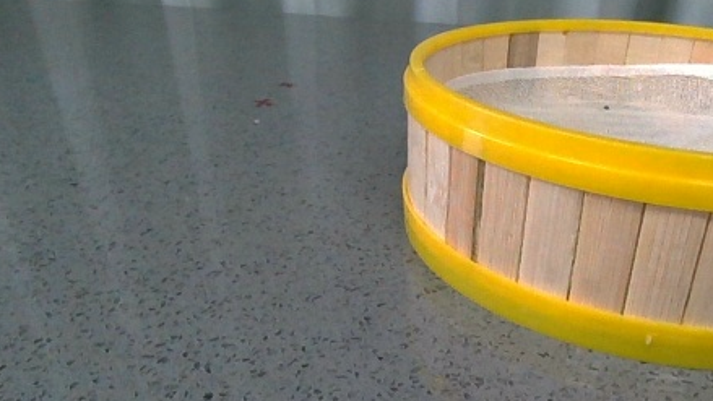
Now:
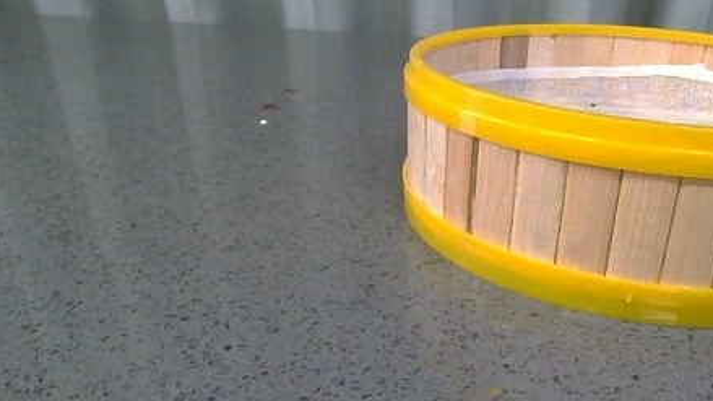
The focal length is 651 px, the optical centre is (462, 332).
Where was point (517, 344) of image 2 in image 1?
[525, 392]
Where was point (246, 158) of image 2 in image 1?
[236, 163]
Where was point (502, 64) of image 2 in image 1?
[510, 63]
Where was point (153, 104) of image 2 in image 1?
[141, 100]
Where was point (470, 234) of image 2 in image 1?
[474, 262]
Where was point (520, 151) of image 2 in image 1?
[531, 178]
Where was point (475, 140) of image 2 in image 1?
[480, 162]
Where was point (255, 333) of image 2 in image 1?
[239, 378]
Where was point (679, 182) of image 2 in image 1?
[708, 218]
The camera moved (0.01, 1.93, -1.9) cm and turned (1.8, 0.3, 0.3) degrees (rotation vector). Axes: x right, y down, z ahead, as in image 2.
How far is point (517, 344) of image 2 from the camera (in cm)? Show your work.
Same point in image 1: (525, 392)
Lens distortion: small
Corrected for the turn = (525, 392) rotated by (-1.8, -0.3, -0.3) degrees = (522, 412)
Disparity in y = 412 - 344 = 68 px
Pixels from centre = 412 - 332 = 80 px
Depth = (focal length × move down - pixels from centre × move ahead) / disparity = (651 × 1.93 - 80 × (-1.9)) / 68 = (1256.43 - (-152)) / 68 = 1408.43 / 68 = 20.7 cm
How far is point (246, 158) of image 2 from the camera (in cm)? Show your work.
Same point in image 1: (236, 163)
Lens distortion: small
Corrected for the turn = (236, 163) rotated by (-1.8, -0.3, -0.3) degrees = (233, 186)
Disparity in y = 186 - 158 = 28 px
Pixels from centre = 186 - 332 = -146 px
Depth = (focal length × move down - pixels from centre × move ahead) / disparity = (651 × 1.93 - (-146) × (-1.9)) / 28 = (1256.43 - 277.4) / 28 = 979.03 / 28 = 35.0 cm
